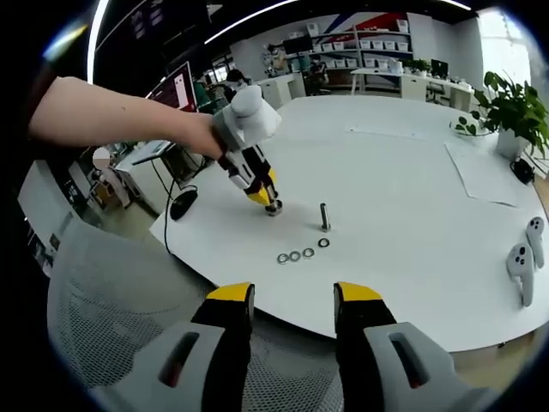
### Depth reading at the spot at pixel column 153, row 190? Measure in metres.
1.73 meters

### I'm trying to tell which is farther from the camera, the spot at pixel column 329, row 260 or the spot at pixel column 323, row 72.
the spot at pixel column 323, row 72

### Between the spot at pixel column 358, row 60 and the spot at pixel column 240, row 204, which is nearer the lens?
the spot at pixel column 240, row 204

